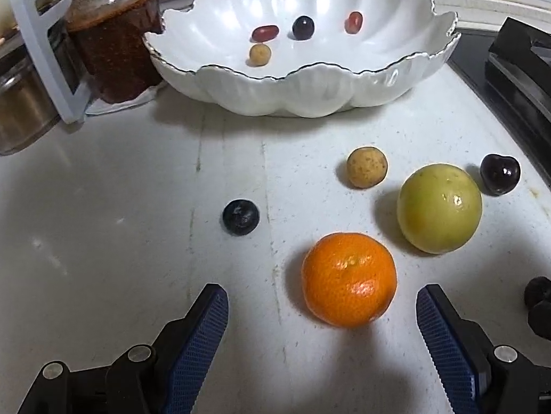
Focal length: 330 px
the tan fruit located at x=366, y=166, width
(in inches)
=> 1.0in
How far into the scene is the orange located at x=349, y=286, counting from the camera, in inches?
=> 5.3in
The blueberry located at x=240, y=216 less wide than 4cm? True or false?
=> true
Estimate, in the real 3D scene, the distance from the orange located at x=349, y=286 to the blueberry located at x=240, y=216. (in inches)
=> 3.2in
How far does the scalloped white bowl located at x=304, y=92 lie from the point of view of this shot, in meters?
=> 0.191m
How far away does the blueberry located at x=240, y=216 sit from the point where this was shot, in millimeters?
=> 184mm
